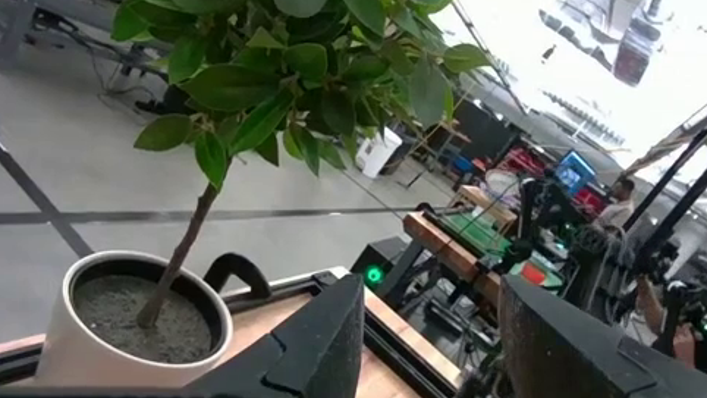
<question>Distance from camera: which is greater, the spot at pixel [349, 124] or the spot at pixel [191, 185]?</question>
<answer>the spot at pixel [191, 185]</answer>
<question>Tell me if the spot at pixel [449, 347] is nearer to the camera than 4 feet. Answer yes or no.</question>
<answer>no</answer>
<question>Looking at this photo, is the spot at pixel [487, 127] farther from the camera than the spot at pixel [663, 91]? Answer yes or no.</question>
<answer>yes</answer>
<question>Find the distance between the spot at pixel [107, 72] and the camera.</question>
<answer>12.9 feet</answer>
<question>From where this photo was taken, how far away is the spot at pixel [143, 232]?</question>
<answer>8.3 feet</answer>
